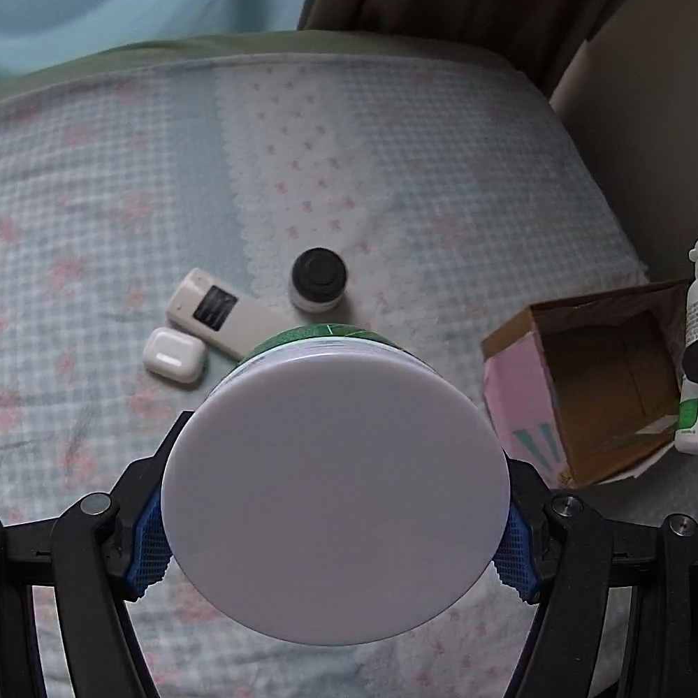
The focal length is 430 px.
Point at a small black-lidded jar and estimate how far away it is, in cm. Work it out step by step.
Position in the image: (319, 280)
Opposite edges: (311, 313), (325, 249)
Size in the image = √((325 − 311)² + (313 − 249)²) = 66 px
True size ≈ 5.9 cm
Distance = focal length × true size / size in the image = 430 × 5.9 / 66 = 38.4 cm
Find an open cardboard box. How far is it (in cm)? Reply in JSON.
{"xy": [591, 386], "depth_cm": 43.2}
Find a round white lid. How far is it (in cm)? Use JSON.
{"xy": [334, 497], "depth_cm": 7.1}
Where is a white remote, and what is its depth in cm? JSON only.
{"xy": [221, 312], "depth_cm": 37.3}
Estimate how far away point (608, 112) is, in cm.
65.8
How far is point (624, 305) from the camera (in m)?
0.391
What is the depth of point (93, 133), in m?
0.432
